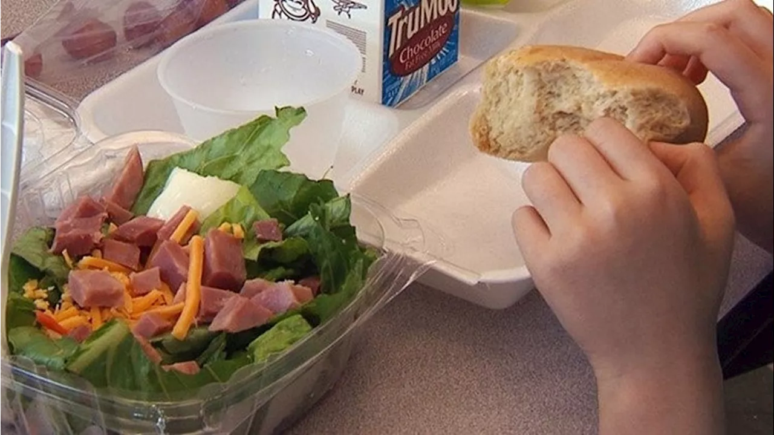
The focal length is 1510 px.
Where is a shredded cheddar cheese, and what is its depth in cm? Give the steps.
Position in the image: (191, 288)
Edges: (182, 339), (201, 236)
Apparent size = sqrt((201 - 182)**2 + (339 - 236)**2) = 105 px
Real size ~ 4.1 cm
Distance = focal length * real size / apparent size = 1510 * 4.1 / 105 = 59.0 cm
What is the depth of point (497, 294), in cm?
64.0
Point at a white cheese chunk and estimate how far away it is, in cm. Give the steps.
Position in the image: (192, 194)
Edges: (151, 204), (238, 186)
Apparent size = sqrt((238 - 151)**2 + (204 - 186)**2) = 89 px
Real size ~ 3.8 cm
Distance = focal length * real size / apparent size = 1510 * 3.8 / 89 = 64.5 cm
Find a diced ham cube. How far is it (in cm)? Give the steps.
Position in the image: (240, 316)
Edges: (210, 323), (270, 311)
Apparent size = sqrt((270 - 210)**2 + (323 - 311)**2) = 61 px
Real size ~ 2.3 cm
Distance = focal length * real size / apparent size = 1510 * 2.3 / 61 = 56.9 cm
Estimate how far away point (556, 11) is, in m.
0.87
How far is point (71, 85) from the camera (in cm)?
80.4
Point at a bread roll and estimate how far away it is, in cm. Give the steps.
Position in the image: (579, 99)
Edges: (479, 104), (702, 99)
Apparent size = sqrt((702 - 479)**2 + (104 - 99)**2) = 223 px
Real size ~ 8.8 cm
Distance = focal length * real size / apparent size = 1510 * 8.8 / 223 = 59.6 cm
